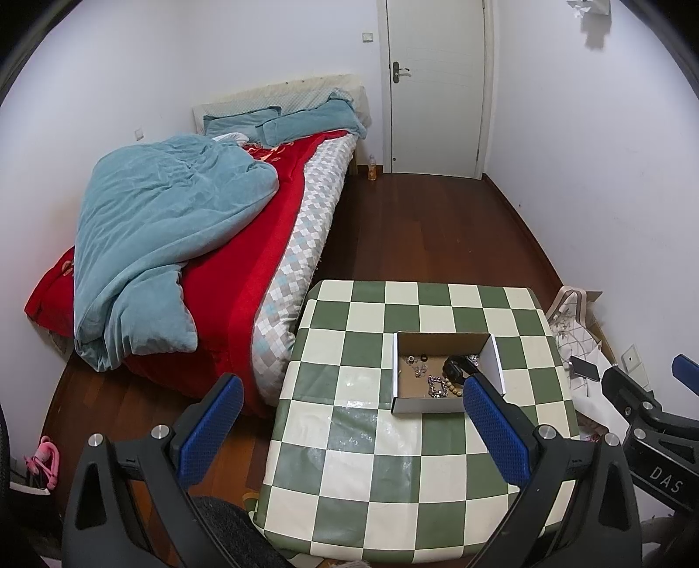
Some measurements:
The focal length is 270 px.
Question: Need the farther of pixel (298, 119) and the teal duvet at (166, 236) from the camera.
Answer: pixel (298, 119)

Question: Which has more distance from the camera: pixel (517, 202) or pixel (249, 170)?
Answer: pixel (517, 202)

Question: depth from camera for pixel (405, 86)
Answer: 1.64 meters

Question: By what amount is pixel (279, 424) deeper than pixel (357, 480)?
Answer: 0.07 meters

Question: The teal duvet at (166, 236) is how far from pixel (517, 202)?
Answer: 2.01 meters

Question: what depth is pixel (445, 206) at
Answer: 1.80 meters

